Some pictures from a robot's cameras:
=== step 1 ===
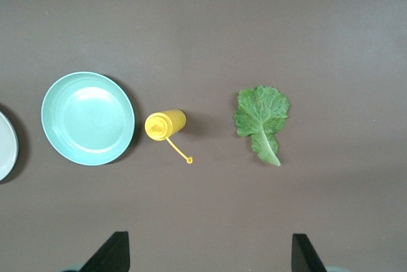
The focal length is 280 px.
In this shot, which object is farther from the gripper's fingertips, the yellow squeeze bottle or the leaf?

The leaf

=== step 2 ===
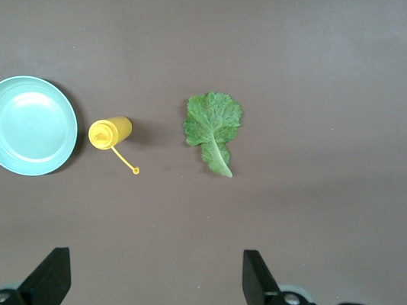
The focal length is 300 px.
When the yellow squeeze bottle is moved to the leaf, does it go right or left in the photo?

Right

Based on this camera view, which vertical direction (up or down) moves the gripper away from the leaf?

Down

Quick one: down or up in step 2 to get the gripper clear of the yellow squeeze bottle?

Down

